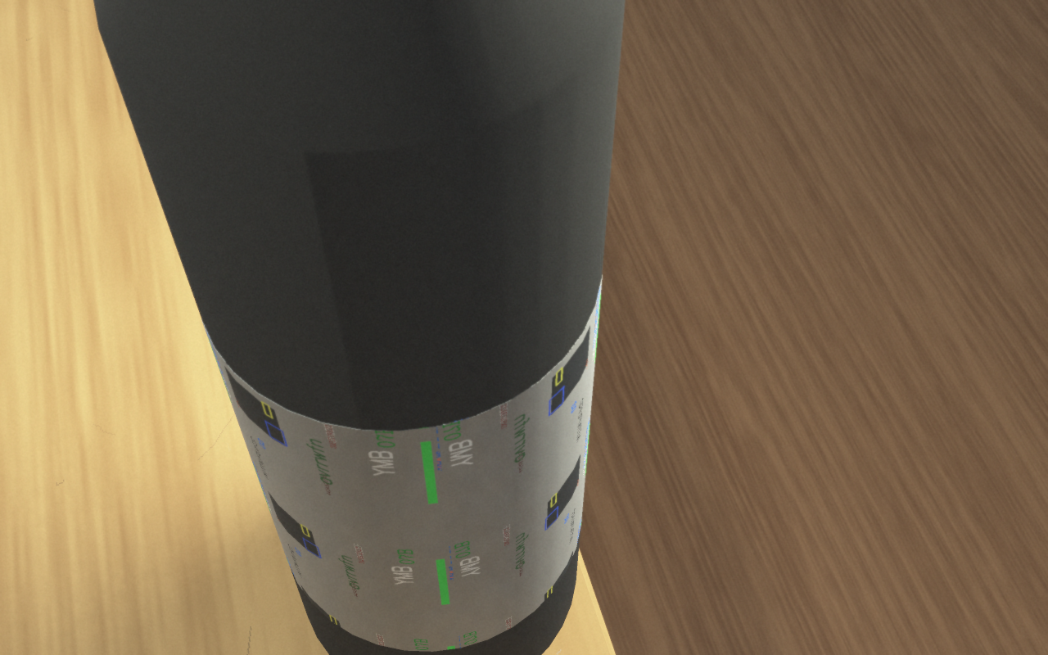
Operator: Tell me the distance from the viewpoint to the spot at pixel column 491, row 506. Give it in cm. Leave out the unit.
Robot: 27.4
Operator: I'd like to know the distance between the spot at pixel column 563, row 404 and the spot at pixel column 456, row 274. Give it in cm. Leave out the unit.
Robot: 6.8
Operator: Which is closest to the camera between the spot at pixel column 806, row 422 and the spot at pixel column 561, row 616?
Robot: spot at pixel column 561, row 616
Operator: Between the spot at pixel column 313, row 623 and the spot at pixel column 456, row 274, which is further from where the shot was taken?
Robot: spot at pixel column 313, row 623
Operator: Report the depth value at the spot at pixel column 478, row 427. Give it in cm. Leave out the unit.
Robot: 24.5
Operator: Estimate the true distance between the spot at pixel column 806, row 422 and the spot at pixel column 491, row 506. Give it in cm. Leave out the unit.
Robot: 115.1
Operator: So how far away from us is the spot at pixel column 563, row 404 in this picture in cm? Leave out the unit.
Robot: 26.4
